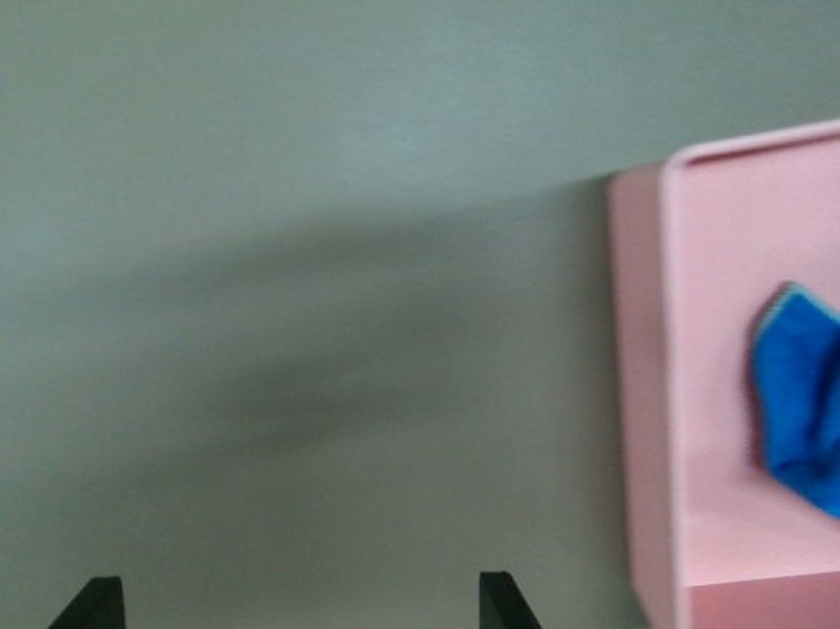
In the gripper's frame, the blue cloth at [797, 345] sits relative to its pointing line, up or down, at 5 cm up.
The approach depth from the fingertips to the blue cloth is about 21 cm.
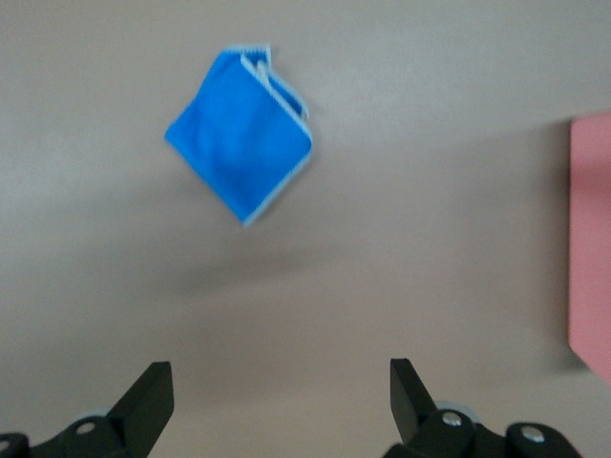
In the gripper's frame, the blue cloth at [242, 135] sits relative to its pointing line, up or down, at 13 cm up.
The approach depth from the fingertips to the blue cloth is about 26 cm.
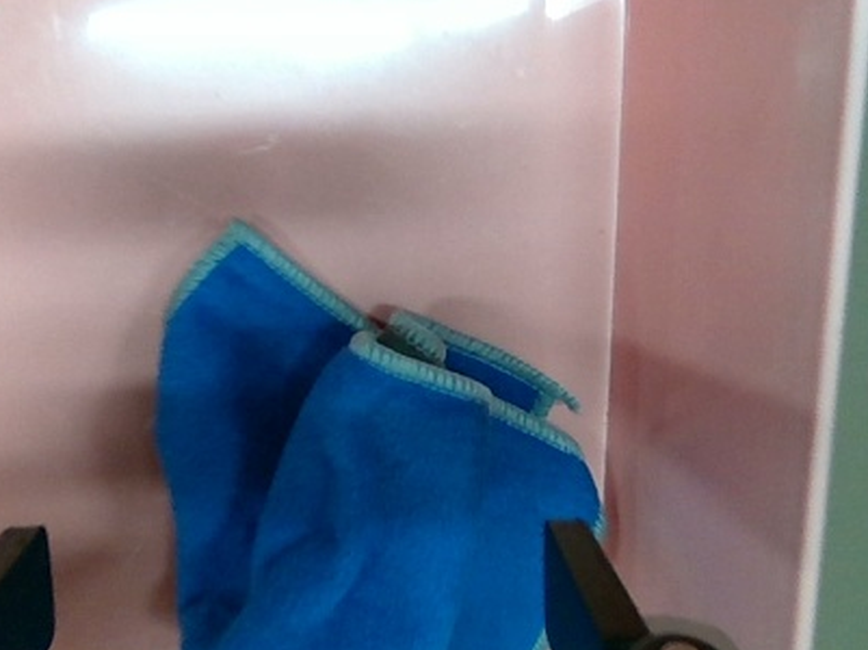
The approach depth from the fingertips to the blue cloth at [366, 495] is about 7 cm.
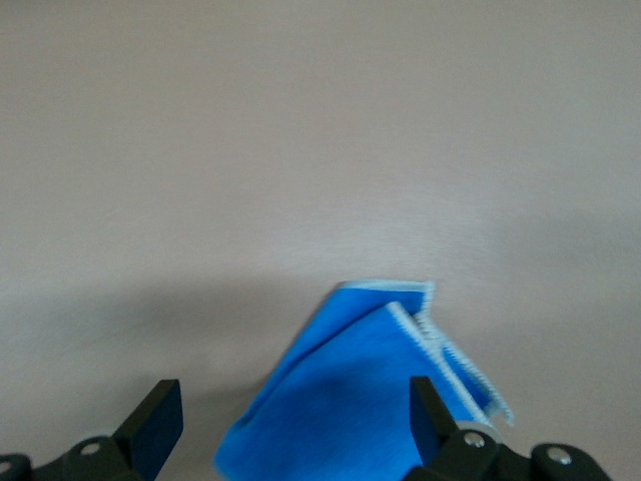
The approach depth from the fingertips to the blue cloth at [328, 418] is about 3 cm.
